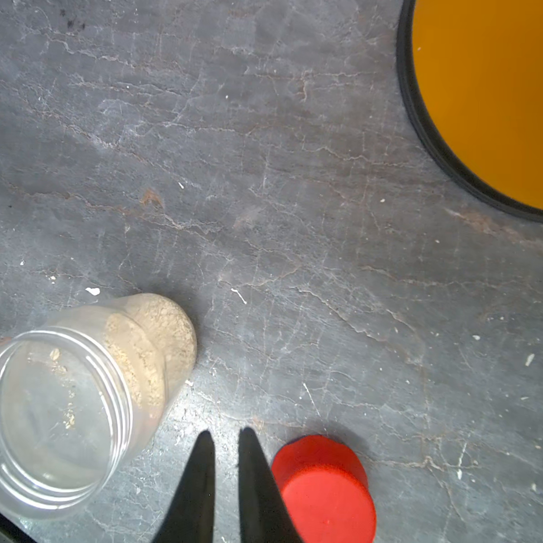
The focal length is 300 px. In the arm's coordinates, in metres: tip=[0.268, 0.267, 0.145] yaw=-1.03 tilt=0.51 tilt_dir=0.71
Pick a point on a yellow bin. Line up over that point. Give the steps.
Yellow bin: pixel (535, 83)
Spot straight below the gripper: (245, 350)
Offset right in the image ≈ 0.188 m
Offset up in the image ≈ 0.169 m
Image right, in the arm's axes = (cos(yaw), sin(yaw)) = (cos(-1.03), sin(-1.03)) = (0.515, -0.857)
Image up, in the arm's axes = (-sin(yaw), cos(yaw)) = (0.857, 0.515)
Move = offset right × image right + offset up × image up = 0.188 × (0.515, -0.857) + 0.169 × (0.857, 0.515) = (0.242, -0.074) m
Goal = tip + move = (0.268, 0.267) + (0.242, -0.074) = (0.510, 0.193) m
Length of the move = √(0.242² + (-0.074)²) = 0.253 m
Lined up to begin with (within 0.02 m)? 0.253 ≥ 0.02, so no
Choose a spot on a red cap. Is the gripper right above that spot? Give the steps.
Red cap: pixel (318, 472)
Spot straight below the gripper: (245, 350)
Offset right in the image ≈ 0.049 m
Offset up in the image ≈ -0.067 m
Image right, in the arm's axes = (cos(yaw), sin(yaw)) = (cos(-1.03), sin(-1.03)) = (0.515, -0.857)
Image up, in the arm's axes = (-sin(yaw), cos(yaw)) = (0.857, 0.515)
Move = offset right × image right + offset up × image up = 0.049 × (0.515, -0.857) + (-0.067) × (0.857, 0.515) = (-0.032, -0.076) m
Goal = tip + move = (0.268, 0.267) + (-0.032, -0.076) = (0.236, 0.191) m
Length of the move = √((-0.032)² + (-0.076)²) = 0.082 m
Lined up (within 0.02 m)? 0.082 ≥ 0.02, so no
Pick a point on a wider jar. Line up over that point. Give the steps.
Wider jar: pixel (71, 392)
Spot straight below the gripper: (245, 350)
Offset right in the image ≈ -0.064 m
Offset up in the image ≈ 0.006 m, after correcting for the viewing angle (in raw pixels, the point is below the landing spot)
Image right, in the arm's axes = (cos(yaw), sin(yaw)) = (cos(-1.03), sin(-1.03)) = (0.515, -0.857)
Image up, in the arm's axes = (-sin(yaw), cos(yaw)) = (0.857, 0.515)
Move = offset right × image right + offset up × image up = -0.064 × (0.515, -0.857) + 0.006 × (0.857, 0.515) = (-0.028, 0.058) m
Goal = tip + move = (0.268, 0.267) + (-0.028, 0.058) = (0.240, 0.325) m
Length of the move = √((-0.028)² + 0.058²) = 0.064 m
Lined up to begin with (within 0.02 m)? 0.064 ≥ 0.02, so no
